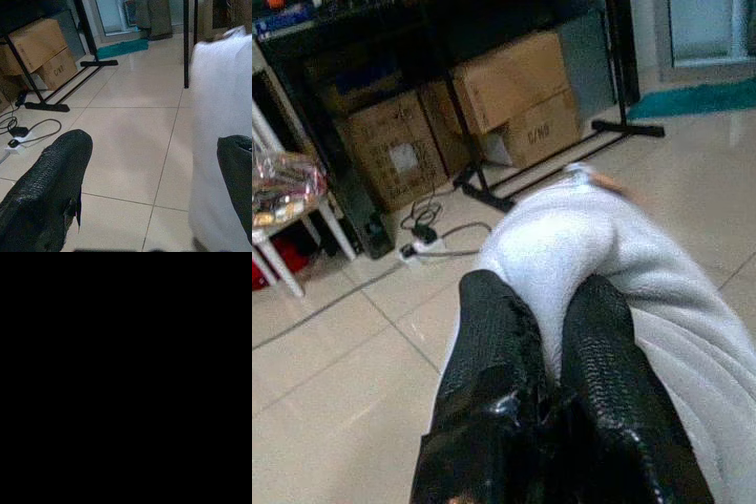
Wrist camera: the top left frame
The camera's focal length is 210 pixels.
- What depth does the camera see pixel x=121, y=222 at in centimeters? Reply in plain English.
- Approximately 68.0 cm.
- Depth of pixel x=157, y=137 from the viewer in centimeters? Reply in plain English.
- 92.8 cm from the camera.
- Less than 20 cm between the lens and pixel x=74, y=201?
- yep
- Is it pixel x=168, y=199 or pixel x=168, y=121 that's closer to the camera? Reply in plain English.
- Pixel x=168, y=199 is closer to the camera.
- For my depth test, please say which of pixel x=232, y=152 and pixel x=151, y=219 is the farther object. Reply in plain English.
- Farther: pixel x=151, y=219
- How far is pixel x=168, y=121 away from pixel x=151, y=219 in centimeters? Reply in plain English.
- Looks like 46.1 cm.
